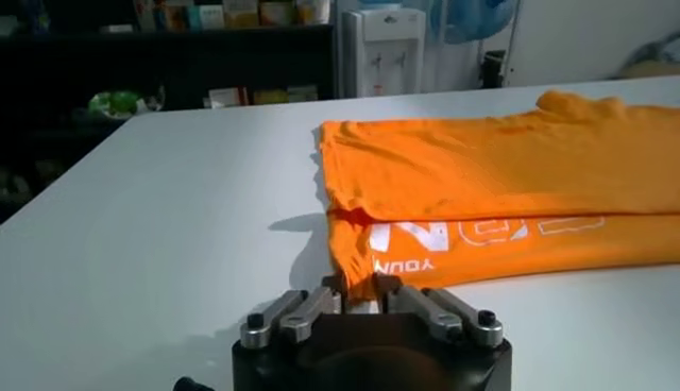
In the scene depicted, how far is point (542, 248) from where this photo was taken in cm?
25.3

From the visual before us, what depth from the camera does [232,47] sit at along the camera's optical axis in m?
1.655

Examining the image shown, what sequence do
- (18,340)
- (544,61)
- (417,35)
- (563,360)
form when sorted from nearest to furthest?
(563,360)
(18,340)
(417,35)
(544,61)

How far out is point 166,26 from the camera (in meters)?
1.539

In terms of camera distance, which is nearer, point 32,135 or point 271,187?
point 271,187

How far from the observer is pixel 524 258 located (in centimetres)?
24.2

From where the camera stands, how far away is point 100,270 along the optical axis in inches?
9.98

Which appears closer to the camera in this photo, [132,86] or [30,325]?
[30,325]

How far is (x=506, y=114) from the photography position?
0.517 metres

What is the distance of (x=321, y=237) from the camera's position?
278mm

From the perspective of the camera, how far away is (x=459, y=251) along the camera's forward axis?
0.255 metres

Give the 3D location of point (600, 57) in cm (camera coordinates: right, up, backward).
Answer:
(150.5, 82.2, -201.6)

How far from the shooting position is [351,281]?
0.821 ft

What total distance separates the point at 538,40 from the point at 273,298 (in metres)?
2.239

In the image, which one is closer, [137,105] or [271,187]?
[271,187]

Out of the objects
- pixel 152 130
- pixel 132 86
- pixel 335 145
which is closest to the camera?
pixel 335 145

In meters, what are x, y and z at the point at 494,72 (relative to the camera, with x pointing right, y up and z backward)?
(0.777, 0.645, -1.780)

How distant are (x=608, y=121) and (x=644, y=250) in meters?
0.303

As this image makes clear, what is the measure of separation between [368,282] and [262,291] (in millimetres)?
73

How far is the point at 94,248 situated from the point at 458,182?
0.326 m

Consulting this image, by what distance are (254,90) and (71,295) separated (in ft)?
5.461

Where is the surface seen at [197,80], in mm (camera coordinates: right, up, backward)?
(-719, 583, -1708)

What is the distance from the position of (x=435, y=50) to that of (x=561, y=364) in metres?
1.912
